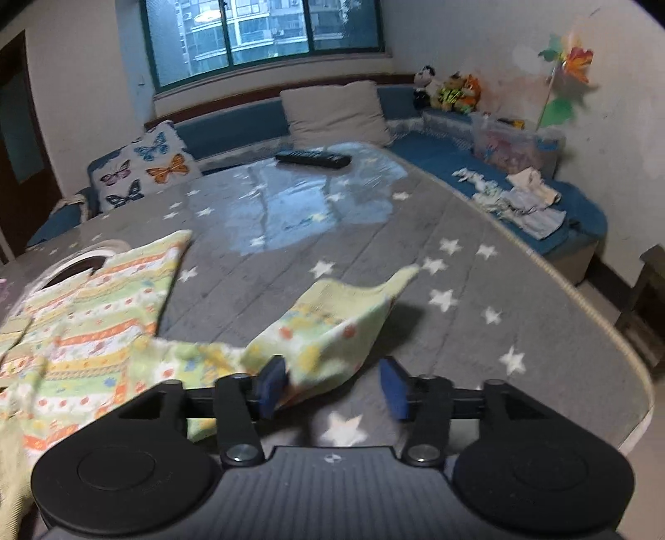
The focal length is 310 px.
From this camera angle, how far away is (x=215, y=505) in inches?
1.53

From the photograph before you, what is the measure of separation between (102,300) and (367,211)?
0.330 metres

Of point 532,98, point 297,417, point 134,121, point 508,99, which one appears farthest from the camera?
point 134,121

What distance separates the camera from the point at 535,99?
1052mm

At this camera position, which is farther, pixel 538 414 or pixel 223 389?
pixel 223 389

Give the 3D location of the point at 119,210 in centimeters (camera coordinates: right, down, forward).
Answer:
(-45.7, -16.4, 52.3)

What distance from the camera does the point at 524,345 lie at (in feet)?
0.603

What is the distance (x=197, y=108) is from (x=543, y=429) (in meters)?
2.377

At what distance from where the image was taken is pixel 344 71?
2160 millimetres

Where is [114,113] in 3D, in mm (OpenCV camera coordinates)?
(-1491, -1185, 1426)

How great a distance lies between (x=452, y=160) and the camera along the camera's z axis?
1.339 meters

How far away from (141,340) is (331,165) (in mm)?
412

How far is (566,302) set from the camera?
0.206 metres

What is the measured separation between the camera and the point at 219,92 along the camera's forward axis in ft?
6.551

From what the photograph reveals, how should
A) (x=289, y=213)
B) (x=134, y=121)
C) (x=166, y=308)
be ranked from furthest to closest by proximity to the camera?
(x=134, y=121) > (x=289, y=213) > (x=166, y=308)

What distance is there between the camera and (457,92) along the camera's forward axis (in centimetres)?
150.3

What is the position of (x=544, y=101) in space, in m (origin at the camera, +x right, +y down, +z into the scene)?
(1.004, -0.890, 1.004)

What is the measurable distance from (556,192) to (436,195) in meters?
0.918

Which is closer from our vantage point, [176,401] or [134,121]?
[176,401]

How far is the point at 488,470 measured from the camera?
0.045 metres

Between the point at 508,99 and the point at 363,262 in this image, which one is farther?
the point at 508,99

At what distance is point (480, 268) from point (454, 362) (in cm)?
10.9

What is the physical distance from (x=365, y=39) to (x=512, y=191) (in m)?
2.270
